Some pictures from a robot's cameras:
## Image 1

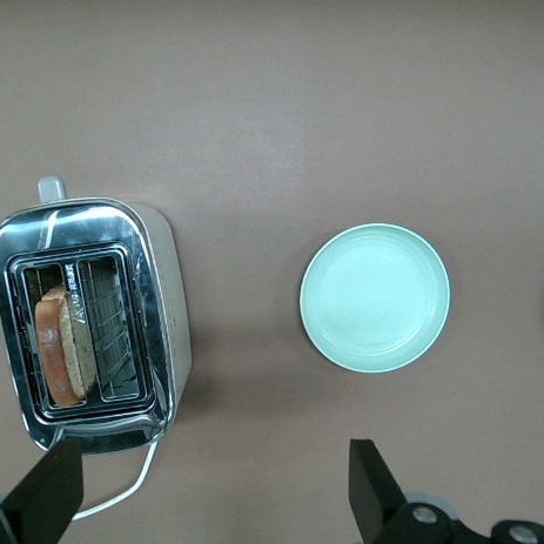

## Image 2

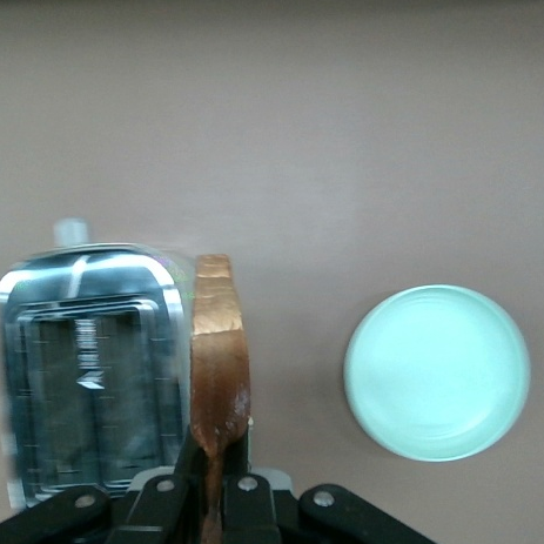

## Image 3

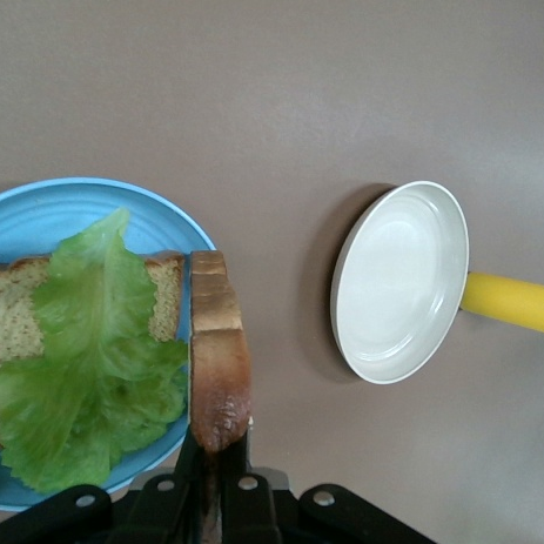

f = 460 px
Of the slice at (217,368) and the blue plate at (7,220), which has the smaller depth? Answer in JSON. {"result": "slice"}
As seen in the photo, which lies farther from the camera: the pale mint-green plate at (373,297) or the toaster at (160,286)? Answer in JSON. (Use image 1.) {"result": "pale mint-green plate"}
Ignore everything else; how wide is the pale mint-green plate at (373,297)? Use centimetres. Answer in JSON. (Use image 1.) {"result_cm": 19.8}
